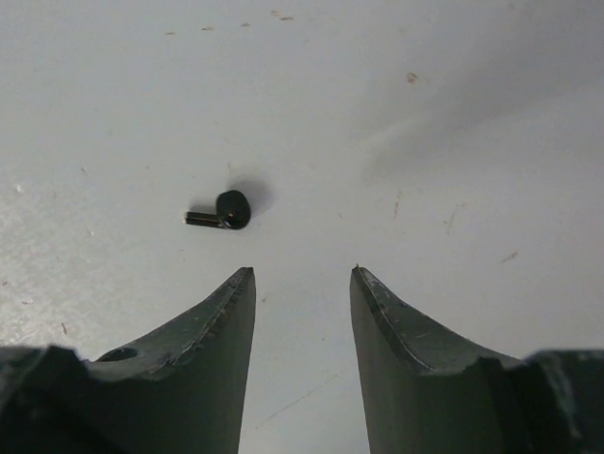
<question>From this vantage point, how far off is point (378, 208)?
a) 8 inches b) 11 inches</question>
<answer>a) 8 inches</answer>
<question>How far away from the viewer does point (160, 72) sit?
a) 4 inches b) 12 inches c) 7 inches d) 2 inches</question>
<answer>c) 7 inches</answer>
<question>Point (249, 433) is how far from the camera?
a) 10 inches b) 17 inches c) 4 inches d) 6 inches</question>
<answer>a) 10 inches</answer>
